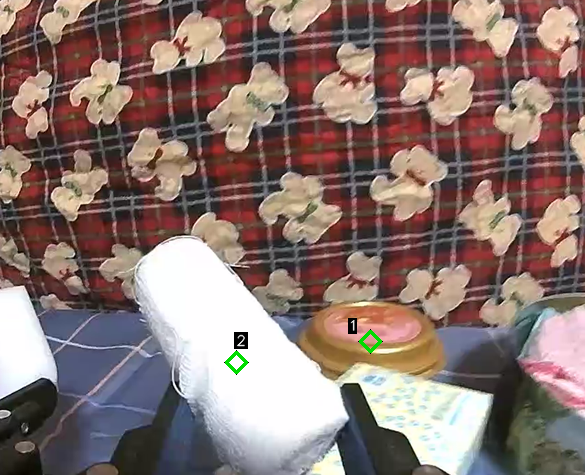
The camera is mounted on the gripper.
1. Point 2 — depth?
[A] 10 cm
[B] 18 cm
A
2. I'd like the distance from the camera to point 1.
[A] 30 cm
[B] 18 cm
A
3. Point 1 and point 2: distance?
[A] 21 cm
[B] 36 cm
A
